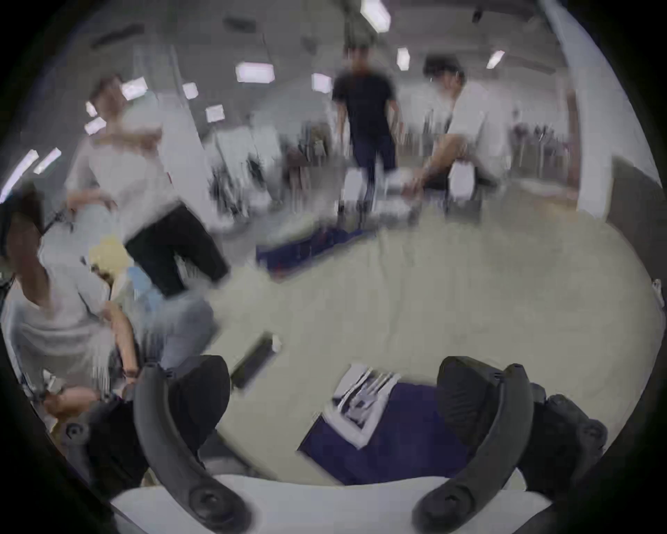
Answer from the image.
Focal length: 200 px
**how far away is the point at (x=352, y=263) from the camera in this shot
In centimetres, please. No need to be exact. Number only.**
66

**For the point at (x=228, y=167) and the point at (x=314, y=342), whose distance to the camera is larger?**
point at (x=228, y=167)

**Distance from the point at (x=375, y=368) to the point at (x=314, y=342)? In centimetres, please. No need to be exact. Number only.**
16

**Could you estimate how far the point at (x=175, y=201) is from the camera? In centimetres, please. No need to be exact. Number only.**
75

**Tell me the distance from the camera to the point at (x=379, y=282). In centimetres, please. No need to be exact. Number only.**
54

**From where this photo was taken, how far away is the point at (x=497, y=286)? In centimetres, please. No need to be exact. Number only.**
38

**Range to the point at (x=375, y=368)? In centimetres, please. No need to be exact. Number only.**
34

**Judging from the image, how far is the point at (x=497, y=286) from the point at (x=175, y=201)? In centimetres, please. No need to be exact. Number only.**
132

